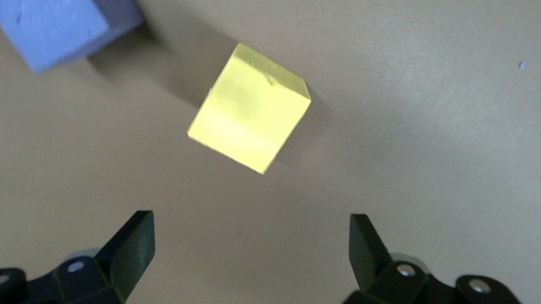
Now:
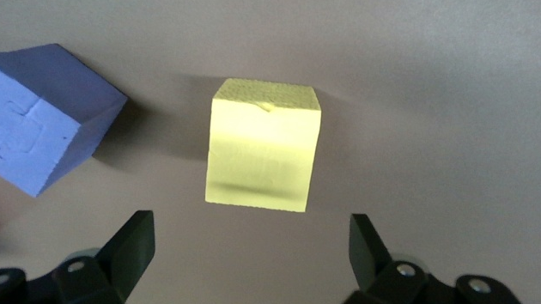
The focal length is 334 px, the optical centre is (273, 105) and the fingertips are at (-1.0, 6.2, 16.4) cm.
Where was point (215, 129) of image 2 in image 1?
[223, 80]
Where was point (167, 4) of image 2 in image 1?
out of view
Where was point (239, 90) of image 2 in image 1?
[250, 57]
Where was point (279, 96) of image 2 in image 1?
[280, 76]
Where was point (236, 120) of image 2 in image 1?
[243, 81]
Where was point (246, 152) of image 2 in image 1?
[239, 108]
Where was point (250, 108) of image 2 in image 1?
[258, 76]
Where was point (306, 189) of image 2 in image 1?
[272, 155]
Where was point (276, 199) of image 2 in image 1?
[247, 154]
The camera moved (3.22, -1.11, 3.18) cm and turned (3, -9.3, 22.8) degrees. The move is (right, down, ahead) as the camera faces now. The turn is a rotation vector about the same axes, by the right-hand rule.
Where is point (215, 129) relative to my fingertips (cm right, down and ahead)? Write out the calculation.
Match in image 1: (223, 80)
Lens distortion: small
With the camera's turn undone = (223, 80) rotated by (-3, 9.3, -22.8) degrees = (274, 108)
Disparity in x = 274 − 215 = 59 px
Pixels from centre = 274 − 273 = 1 px
Depth = (focal length × move right − pixels from centre × move ahead) / disparity = (334 × 3.22 − 1 × 3.18) / 59 = (1075.48 − 3.18) / 59 = 1072.3 / 59 = 18.2 cm
Right of the camera = (x − centre x) × depth / focal length = (215 − 273) × 18.2 / 334 = -3.2 cm
Down from the camera = (y − centre y) × depth / focal length = (129 − 105) × 18.2 / 334 = 1.3 cm
Offset = (right, down, depth) − fingertips = (-3.2, 1.3, 18.2) − (-1.0, 6.2, 16.4) = (-2.2, -4.9, 1.8) cm
Would closing now pinch that exact spot? no
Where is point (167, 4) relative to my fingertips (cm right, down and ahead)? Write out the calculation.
Match in image 1: out of view, so can't triangulate
Depth ≈ 21.9 cm
Right of the camera = (x − centre x) × depth / focal length = (167 − 273) × 21.9 / 334 = -7.0 cm
Down from the camera = (y − centre y) × depth / focal length = (4 − 105) × 21.9 / 334 = -6.6 cm
Offset = (right, down, depth) − fingertips = (-7.0, -6.6, 21.9) − (-1.0, 6.2, 16.4) = (-6.0, -12.8, 5.5) cm
Would closing now pinch that exact spot? no
